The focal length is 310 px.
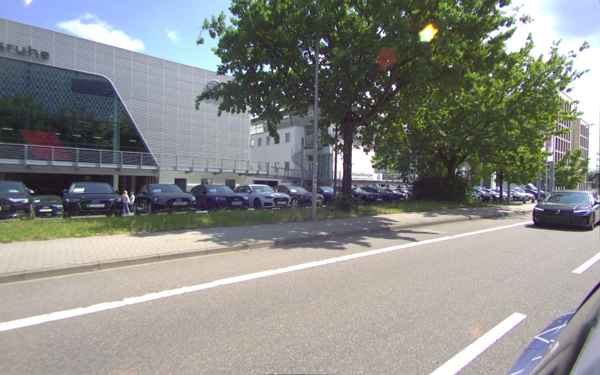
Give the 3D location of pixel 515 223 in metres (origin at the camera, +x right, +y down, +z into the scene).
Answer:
(9.30, 1.61, 13.14)

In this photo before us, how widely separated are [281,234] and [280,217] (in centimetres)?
267

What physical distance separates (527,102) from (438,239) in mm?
15259

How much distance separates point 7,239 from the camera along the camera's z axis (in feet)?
22.0

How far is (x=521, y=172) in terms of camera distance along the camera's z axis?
88.1ft

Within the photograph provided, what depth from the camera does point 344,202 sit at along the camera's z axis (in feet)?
47.6

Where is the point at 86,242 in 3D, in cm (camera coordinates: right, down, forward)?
(-463, 125, 685)

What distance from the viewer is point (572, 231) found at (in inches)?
426

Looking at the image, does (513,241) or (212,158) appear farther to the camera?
(212,158)

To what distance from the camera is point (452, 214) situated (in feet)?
49.3

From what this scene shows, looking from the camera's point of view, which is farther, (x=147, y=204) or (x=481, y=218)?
(x=481, y=218)

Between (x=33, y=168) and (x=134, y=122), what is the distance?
742cm

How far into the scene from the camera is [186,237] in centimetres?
778

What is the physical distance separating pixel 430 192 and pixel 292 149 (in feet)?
73.3

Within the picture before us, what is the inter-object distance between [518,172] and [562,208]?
18.5m

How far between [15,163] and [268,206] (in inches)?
695

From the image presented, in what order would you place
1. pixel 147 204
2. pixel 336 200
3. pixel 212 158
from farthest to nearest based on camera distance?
pixel 212 158
pixel 336 200
pixel 147 204

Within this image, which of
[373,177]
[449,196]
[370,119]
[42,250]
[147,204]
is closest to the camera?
[42,250]

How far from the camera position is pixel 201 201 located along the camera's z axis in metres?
14.7

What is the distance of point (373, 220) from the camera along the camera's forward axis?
1193 cm

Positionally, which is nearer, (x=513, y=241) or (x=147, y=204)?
(x=513, y=241)

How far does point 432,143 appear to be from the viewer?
21286mm

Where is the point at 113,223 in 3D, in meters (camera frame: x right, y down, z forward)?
(-5.09, 1.08, 8.65)
